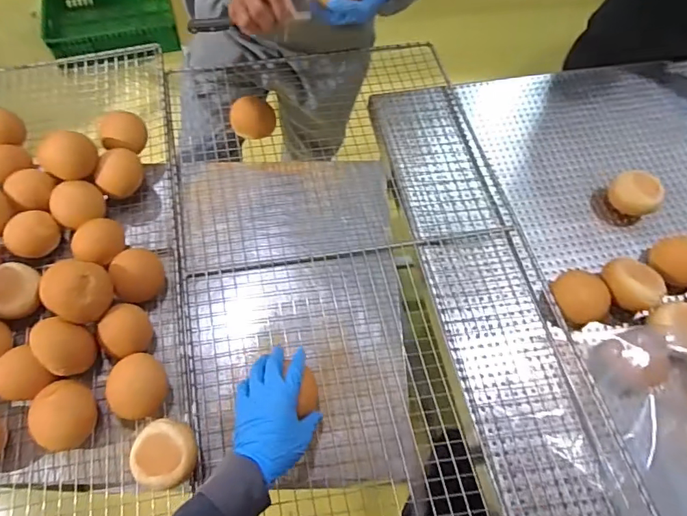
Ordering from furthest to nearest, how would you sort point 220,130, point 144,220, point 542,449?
point 220,130
point 144,220
point 542,449

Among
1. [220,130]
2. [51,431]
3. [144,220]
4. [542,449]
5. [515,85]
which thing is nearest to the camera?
[51,431]

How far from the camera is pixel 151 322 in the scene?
64.9cm

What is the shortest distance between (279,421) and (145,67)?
0.70 m

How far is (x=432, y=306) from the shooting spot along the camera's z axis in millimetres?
708

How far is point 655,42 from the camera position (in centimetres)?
94.2

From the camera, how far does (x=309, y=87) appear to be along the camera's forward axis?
1021 millimetres

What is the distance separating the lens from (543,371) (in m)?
0.69

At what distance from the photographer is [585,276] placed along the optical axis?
738 millimetres

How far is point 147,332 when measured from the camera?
63.0 cm

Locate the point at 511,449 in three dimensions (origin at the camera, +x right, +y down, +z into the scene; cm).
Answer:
(20.9, 24.4, 62.5)

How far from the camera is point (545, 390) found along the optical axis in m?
0.68

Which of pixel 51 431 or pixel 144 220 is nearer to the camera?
pixel 51 431

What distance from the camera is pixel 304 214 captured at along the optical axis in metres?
0.77

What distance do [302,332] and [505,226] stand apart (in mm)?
377

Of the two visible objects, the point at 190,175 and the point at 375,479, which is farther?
the point at 190,175

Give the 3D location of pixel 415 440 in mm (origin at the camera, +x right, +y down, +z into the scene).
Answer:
(89, 237, 620)

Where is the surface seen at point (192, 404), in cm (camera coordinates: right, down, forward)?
(-20.6, 19.7, 61.3)

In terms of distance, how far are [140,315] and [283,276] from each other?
214 millimetres

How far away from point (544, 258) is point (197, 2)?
0.68 metres

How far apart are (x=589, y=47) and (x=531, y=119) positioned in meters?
0.29

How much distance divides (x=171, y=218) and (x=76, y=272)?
0.639 ft
